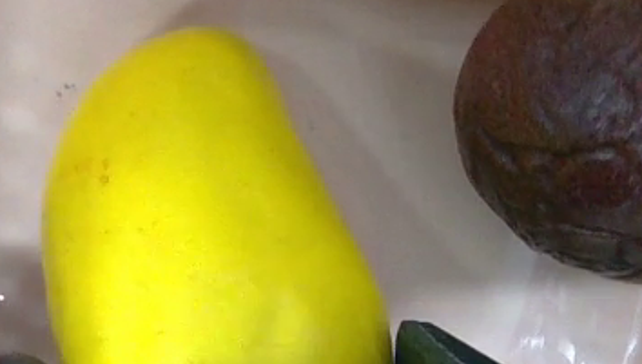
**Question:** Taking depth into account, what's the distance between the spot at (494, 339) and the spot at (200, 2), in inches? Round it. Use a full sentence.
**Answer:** The Euclidean distance from the spot at (494, 339) to the spot at (200, 2) measures 4 in.

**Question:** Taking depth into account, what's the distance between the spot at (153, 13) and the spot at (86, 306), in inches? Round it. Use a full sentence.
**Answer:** The Euclidean distance from the spot at (153, 13) to the spot at (86, 306) measures 3 in.

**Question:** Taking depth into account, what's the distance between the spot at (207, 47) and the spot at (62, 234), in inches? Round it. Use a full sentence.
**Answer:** The Euclidean distance from the spot at (207, 47) to the spot at (62, 234) measures 2 in.

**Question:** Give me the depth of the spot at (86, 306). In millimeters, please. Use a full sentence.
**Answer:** The depth of the spot at (86, 306) is 130 mm.

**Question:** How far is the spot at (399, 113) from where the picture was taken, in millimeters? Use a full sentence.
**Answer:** The estimated depth of the spot at (399, 113) from the camera is 194 mm.

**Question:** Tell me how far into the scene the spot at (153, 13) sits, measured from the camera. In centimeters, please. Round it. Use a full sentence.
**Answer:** The estimated depth of the spot at (153, 13) from the camera is 19 cm.

